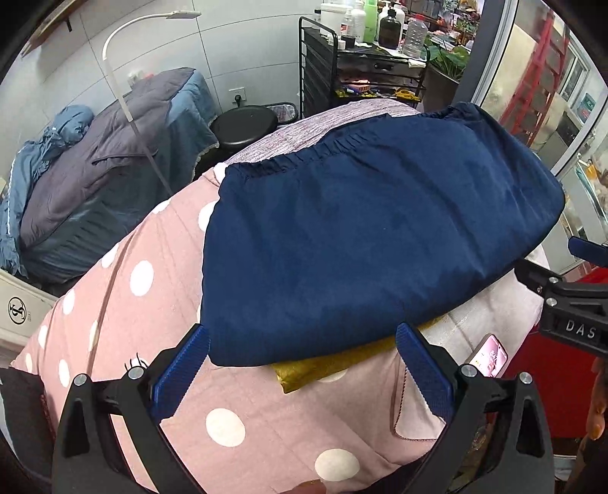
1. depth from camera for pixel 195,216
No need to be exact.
About 43 centimetres.
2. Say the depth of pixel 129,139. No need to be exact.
About 51 centimetres.
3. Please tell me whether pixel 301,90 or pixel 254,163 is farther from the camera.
Pixel 301,90.
